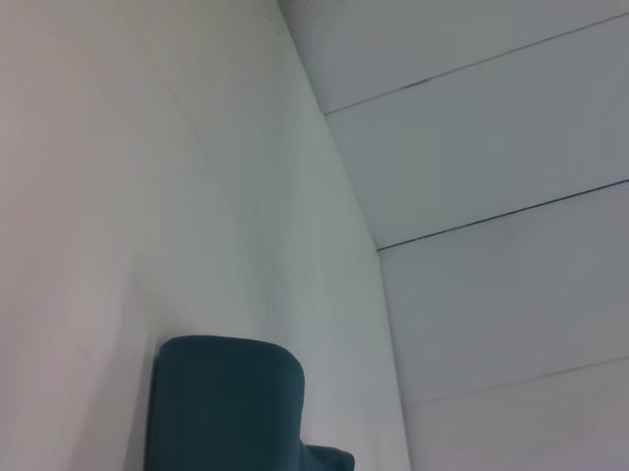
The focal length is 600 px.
- What's the range from the camera to the surface at (461, 62)?
- 1003 mm
- Check which of the surface at (473, 160) and the surface at (94, 88) is farther from the camera.
- the surface at (473, 160)
- I'd like to know how much farther the surface at (460, 413) is than the surface at (268, 377) from where the camera is.
- 757 mm
- How far apart, point to point, are the surface at (461, 62) and the surface at (357, 27)?
- 186 mm
- From where this photo was taken, how far away is the surface at (357, 27)?
- 964 mm
- What distance separates the surface at (56, 41) from the camera?
- 290 mm
